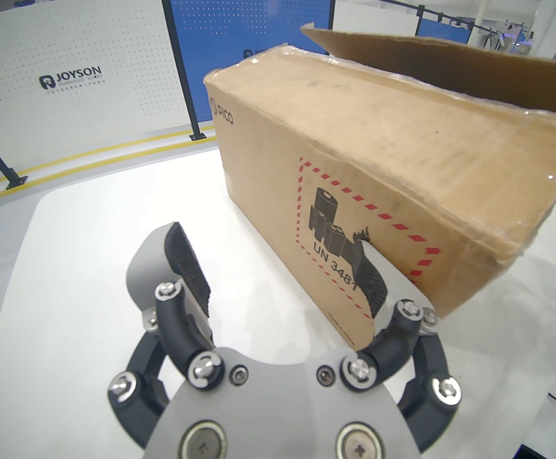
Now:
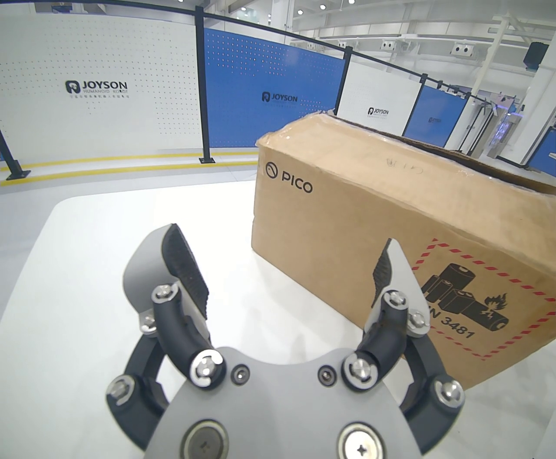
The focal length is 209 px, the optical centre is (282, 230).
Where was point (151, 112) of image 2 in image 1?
[131, 94]
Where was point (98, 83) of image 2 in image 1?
[71, 73]
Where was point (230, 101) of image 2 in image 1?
[211, 67]
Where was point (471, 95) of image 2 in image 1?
[474, 26]
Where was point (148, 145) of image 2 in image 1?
[135, 130]
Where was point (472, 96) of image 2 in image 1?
[477, 26]
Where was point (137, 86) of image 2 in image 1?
[111, 68]
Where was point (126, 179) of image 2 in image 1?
[121, 169]
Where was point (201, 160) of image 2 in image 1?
[192, 137]
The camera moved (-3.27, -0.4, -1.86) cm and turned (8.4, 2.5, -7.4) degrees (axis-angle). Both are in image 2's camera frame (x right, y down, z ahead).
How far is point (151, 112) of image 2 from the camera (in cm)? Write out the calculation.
Match in image 1: (131, 94)
Lens distortion: too large to triangulate
Depth by eye ≈ 167.0 cm
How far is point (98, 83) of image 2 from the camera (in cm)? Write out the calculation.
Match in image 1: (71, 73)
Lens distortion: too large to triangulate
Depth by eye ≈ 140.5 cm
